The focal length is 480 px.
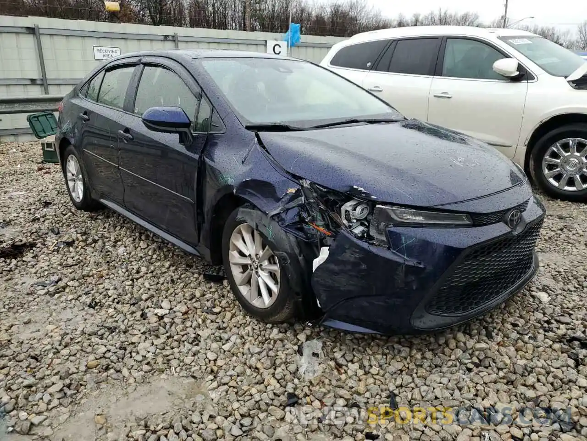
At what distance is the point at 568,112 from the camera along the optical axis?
4906mm

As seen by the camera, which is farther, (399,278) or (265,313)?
(265,313)

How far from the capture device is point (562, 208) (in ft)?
16.4

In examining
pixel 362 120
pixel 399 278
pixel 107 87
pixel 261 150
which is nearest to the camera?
pixel 399 278

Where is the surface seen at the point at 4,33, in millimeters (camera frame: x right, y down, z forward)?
(-6838, -4420, 11289)

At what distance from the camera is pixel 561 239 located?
4.22 metres

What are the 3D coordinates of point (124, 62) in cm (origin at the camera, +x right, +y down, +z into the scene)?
(-149, -139, 420)

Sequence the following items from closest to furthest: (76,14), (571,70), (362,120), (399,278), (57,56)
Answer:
(399,278) < (362,120) < (571,70) < (57,56) < (76,14)

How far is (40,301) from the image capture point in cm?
330

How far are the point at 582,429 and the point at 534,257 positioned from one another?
1179 millimetres

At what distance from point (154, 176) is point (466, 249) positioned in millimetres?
2248

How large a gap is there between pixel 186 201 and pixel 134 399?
1.31 meters

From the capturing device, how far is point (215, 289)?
3.39 meters

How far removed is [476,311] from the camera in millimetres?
2488

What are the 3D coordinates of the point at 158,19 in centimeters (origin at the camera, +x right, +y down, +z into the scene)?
(-795, -1183, 2820)

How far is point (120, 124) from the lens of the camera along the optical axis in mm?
3836

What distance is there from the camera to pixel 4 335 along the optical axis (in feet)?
9.53

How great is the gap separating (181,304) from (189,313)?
4.8 inches

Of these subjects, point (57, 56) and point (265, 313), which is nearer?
point (265, 313)

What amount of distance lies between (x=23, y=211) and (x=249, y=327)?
3606mm

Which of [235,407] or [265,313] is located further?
[265,313]

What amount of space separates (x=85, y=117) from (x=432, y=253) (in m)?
3.54

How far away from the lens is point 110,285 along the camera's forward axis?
3.53m
